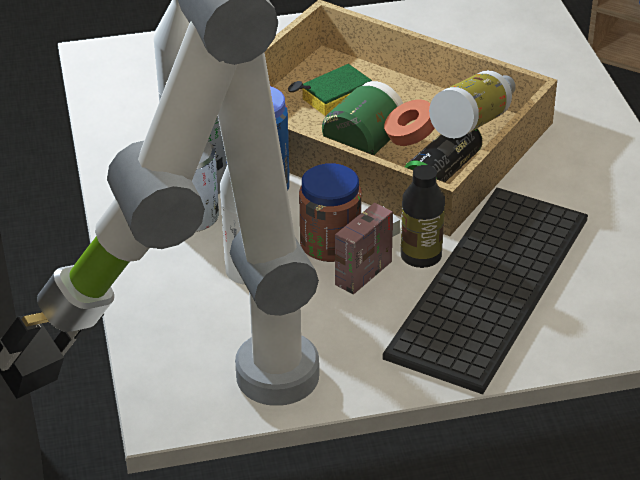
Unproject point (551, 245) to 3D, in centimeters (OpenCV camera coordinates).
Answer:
(29.7, 0.7, 198.6)

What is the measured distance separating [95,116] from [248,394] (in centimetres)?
61.9

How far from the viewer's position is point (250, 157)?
157.6cm

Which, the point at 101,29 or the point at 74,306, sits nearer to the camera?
the point at 74,306

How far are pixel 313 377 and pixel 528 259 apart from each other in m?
0.35

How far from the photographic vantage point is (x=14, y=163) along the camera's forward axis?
365.2 cm

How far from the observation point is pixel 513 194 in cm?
207.2

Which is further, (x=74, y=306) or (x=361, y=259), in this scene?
(x=361, y=259)

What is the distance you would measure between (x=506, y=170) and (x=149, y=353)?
1.895 ft

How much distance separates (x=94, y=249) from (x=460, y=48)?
0.85 metres

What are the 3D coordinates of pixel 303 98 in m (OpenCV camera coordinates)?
(-0.024, -0.207, 2.258)

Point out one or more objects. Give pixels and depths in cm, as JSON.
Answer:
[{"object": "box", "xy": [363, 248], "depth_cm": 191.2}, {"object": "bottle", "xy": [422, 219], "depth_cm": 193.0}]

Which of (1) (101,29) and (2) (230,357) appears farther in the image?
(1) (101,29)

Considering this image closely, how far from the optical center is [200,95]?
4.841 ft

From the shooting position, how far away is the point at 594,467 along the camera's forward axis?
291.5cm

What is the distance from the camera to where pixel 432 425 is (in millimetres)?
3000

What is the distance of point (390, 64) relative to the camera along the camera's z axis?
2.32 meters

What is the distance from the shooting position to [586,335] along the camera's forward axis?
1883mm
